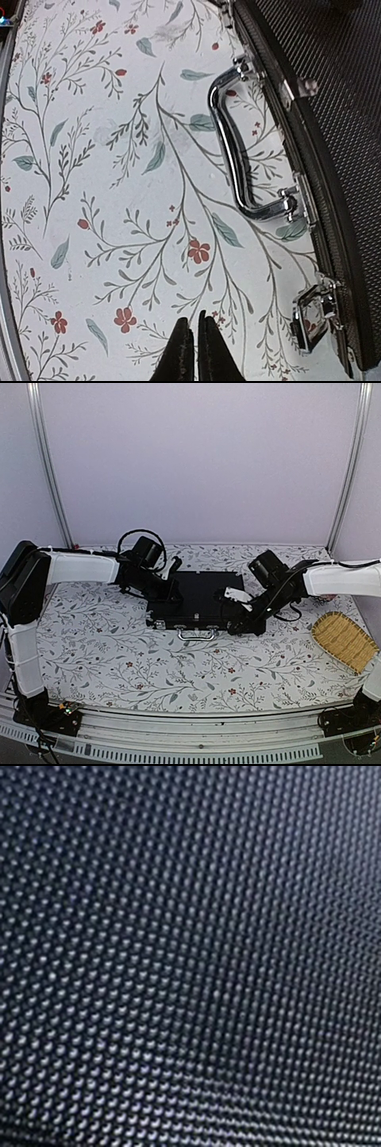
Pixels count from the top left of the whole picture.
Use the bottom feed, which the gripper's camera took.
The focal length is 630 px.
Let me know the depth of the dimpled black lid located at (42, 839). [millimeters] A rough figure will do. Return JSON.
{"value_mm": 95}

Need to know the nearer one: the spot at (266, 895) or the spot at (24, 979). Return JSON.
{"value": "spot at (24, 979)"}

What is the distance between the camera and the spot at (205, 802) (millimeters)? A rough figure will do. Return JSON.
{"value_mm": 111}

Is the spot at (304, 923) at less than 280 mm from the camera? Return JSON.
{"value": true}

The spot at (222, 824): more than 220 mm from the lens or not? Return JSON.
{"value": false}

